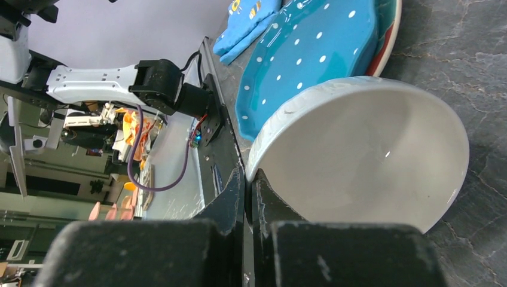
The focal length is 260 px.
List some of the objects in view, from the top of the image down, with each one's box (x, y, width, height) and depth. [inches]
1. blue cloth: [213, 0, 68, 65]; 18.5 in
2. blue polka dot plate: [236, 0, 142, 141]; 10.9 in

